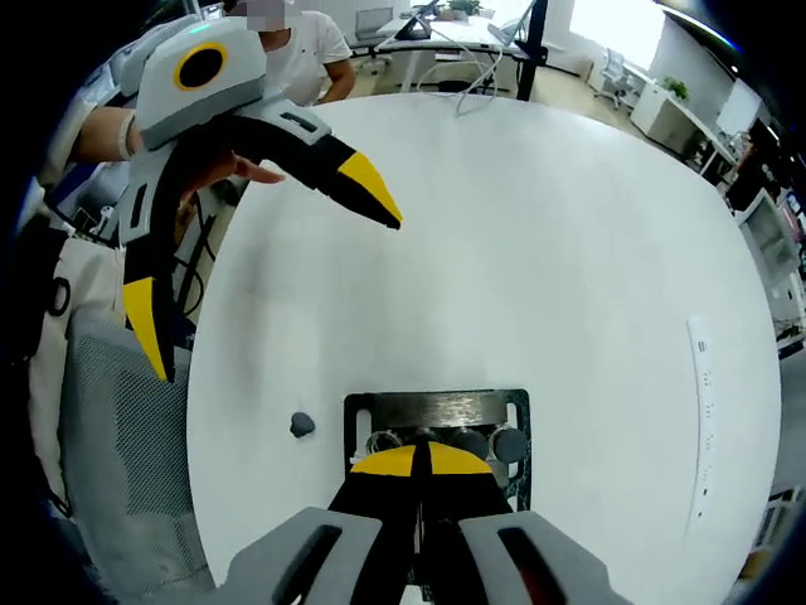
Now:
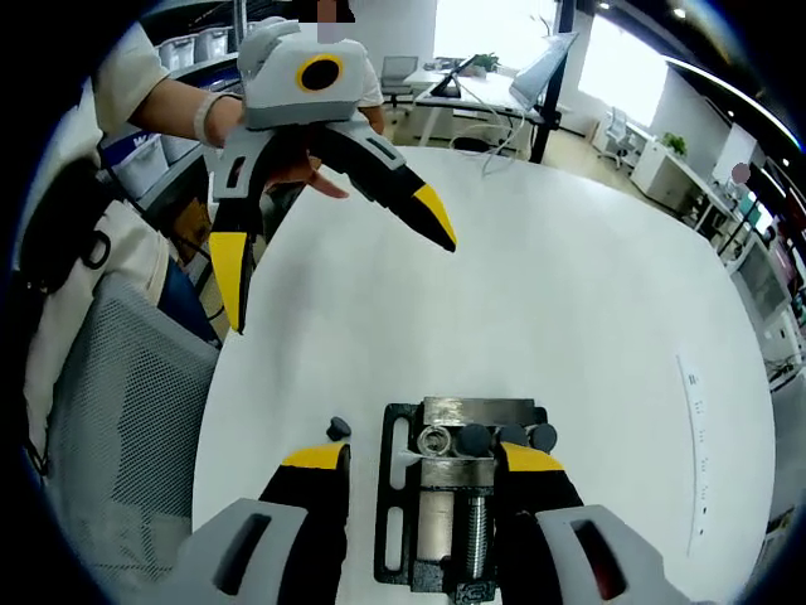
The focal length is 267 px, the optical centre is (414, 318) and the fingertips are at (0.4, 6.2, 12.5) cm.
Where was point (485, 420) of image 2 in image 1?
[448, 419]
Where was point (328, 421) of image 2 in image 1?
[290, 418]
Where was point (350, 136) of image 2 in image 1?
[261, 117]
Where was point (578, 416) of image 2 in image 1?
[573, 401]
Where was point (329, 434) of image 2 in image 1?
[293, 431]
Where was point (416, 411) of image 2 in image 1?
[373, 406]
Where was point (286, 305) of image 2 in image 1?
[246, 302]
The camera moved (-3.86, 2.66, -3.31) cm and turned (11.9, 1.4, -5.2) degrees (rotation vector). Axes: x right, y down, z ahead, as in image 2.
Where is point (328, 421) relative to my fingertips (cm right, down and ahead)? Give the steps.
Match in image 1: (290, 418)
Lens distortion: too large to triangulate
Estimated depth ≈ 20.0 cm
Right of the camera ≈ -7.0 cm
Down from the camera ≈ 8.4 cm
From the fingertips = (right, down, depth) - fingertips = (-7.0, 8.4, 20.0) - (0.4, 6.2, 12.5) = (-7.4, 2.2, 7.5) cm
Is that point where the fingertips would close? no
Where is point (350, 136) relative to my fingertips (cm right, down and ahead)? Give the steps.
Match in image 1: (261, 117)
Lens distortion: too large to triangulate
Estimated depth ≈ 15.1 cm
Right of the camera ≈ -4.5 cm
Down from the camera ≈ -12.7 cm
From the fingertips = (right, down, depth) - fingertips = (-4.5, -12.7, 15.1) - (0.4, 6.2, 12.5) = (-4.9, -18.9, 2.6) cm
Is that point where the fingertips would close? no
